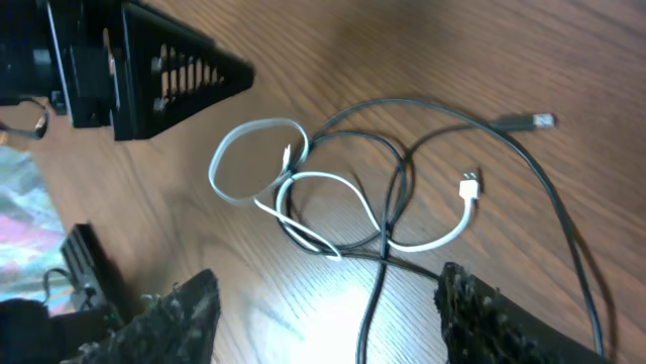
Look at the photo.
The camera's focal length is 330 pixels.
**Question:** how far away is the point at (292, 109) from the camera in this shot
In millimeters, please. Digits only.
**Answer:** 405

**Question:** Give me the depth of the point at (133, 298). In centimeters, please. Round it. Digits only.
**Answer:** 49

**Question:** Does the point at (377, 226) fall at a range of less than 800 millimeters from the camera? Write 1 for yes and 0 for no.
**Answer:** 1

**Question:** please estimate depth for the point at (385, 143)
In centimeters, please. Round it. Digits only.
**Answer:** 34

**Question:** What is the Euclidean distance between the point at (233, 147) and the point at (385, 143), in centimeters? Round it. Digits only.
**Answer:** 21

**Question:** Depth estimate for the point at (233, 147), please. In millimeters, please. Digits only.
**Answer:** 442

